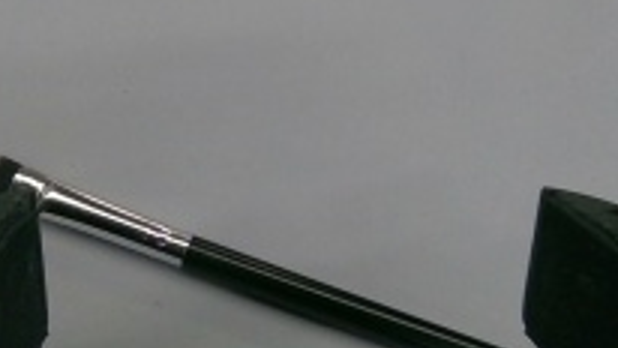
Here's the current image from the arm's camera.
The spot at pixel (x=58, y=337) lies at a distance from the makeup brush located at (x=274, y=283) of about 4.6 centimetres.
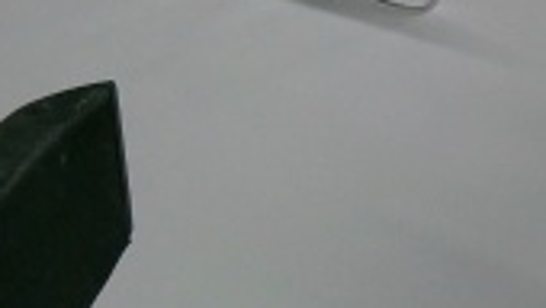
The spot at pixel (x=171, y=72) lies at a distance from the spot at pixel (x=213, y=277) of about 10.8 centimetres.
